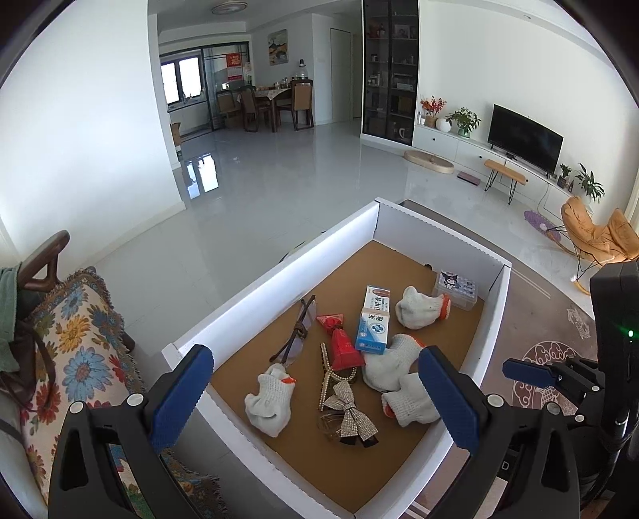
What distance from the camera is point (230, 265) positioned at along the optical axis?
4.195 feet

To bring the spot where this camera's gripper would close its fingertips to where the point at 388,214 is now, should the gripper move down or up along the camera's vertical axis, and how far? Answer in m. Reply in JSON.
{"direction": "up", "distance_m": 0.161}

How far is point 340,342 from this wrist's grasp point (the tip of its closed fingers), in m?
0.20

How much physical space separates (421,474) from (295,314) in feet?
0.99

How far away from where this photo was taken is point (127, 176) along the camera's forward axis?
1.23 meters

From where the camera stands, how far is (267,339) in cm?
36.8

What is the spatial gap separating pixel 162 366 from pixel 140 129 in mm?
1502

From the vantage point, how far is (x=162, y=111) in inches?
81.14

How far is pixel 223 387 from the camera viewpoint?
31.1 cm

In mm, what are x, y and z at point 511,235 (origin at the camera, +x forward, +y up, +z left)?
(1494, 336, -1616)

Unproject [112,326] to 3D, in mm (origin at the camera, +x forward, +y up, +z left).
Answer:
(633, -172, 694)

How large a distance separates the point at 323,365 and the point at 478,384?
8.00 inches

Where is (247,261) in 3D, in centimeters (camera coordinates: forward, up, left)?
(130.5, 8.1, 35.5)

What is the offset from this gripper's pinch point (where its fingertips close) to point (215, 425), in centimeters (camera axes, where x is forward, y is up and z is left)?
(6.2, -10.9, 9.4)

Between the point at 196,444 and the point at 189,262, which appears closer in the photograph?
the point at 196,444

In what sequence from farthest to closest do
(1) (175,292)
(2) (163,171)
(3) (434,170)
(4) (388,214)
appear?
(3) (434,170) → (2) (163,171) → (1) (175,292) → (4) (388,214)

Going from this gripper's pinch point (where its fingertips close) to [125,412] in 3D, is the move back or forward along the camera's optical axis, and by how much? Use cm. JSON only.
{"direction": "back", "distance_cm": 7.8}

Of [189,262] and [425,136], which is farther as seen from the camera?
[425,136]

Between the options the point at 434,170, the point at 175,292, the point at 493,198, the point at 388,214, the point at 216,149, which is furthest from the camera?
the point at 216,149

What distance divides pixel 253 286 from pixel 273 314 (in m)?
0.08

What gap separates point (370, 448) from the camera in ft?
0.82

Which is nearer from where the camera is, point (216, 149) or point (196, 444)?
point (196, 444)

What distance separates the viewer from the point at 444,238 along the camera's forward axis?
40.8 cm

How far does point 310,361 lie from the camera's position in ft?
1.12

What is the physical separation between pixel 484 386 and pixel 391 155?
9.696 ft

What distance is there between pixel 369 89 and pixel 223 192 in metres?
2.53

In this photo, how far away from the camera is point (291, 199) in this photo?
180.6cm
